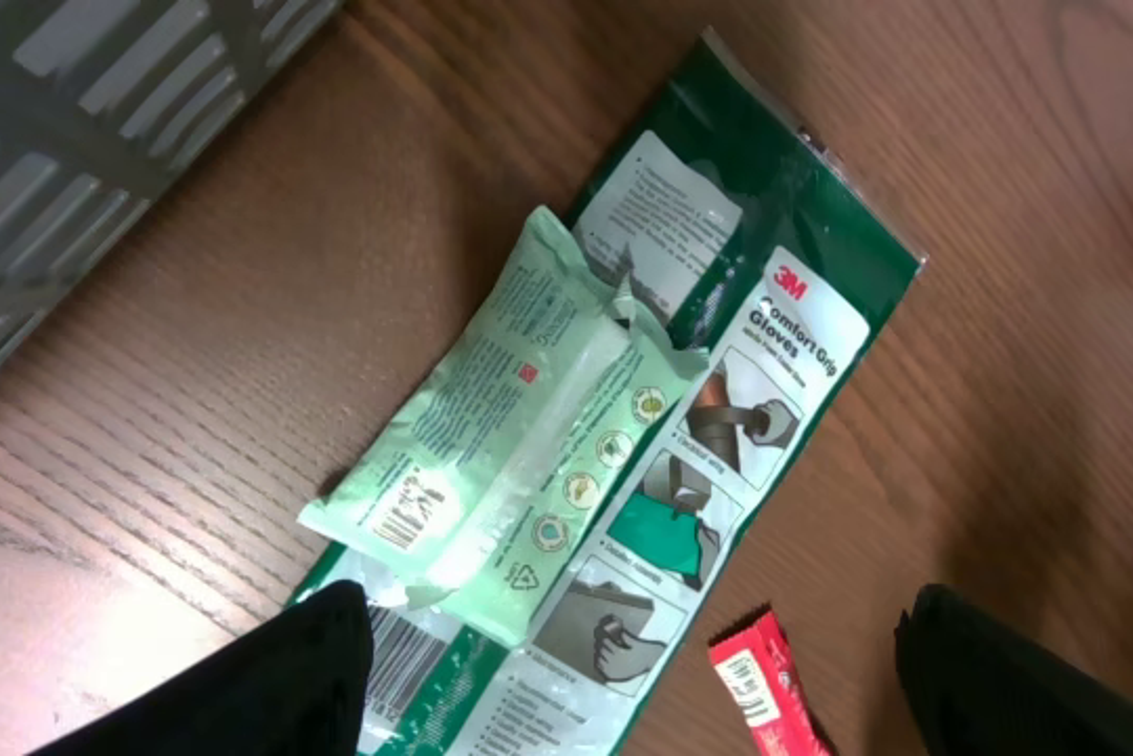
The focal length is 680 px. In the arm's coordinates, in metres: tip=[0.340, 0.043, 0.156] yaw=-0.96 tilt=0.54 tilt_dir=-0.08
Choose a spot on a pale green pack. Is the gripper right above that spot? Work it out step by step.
Pale green pack: pixel (466, 500)
Going straight down, the gripper lands at: (481, 465)
Offset right in the image ≈ -0.004 m
Offset up in the image ≈ -0.012 m
Image right, in the arm's axes = (cos(yaw), sin(yaw)) = (cos(-0.96), sin(-0.96)) = (0.574, -0.819)
Image up, in the arm's axes = (-sin(yaw), cos(yaw)) = (0.819, 0.574)
Move = offset right * image right + offset up * image up = -0.004 * (0.574, -0.819) + (-0.012) * (0.819, 0.574) = (-0.012, -0.004) m
Goal = tip + move = (0.340, 0.043) + (-0.012, -0.004) = (0.328, 0.039) m
Distance to move = sqrt((-0.012)^2 + (-0.004)^2) = 0.013 m
Lined up (within 0.02 m)? 0.013 < 0.02, so yes
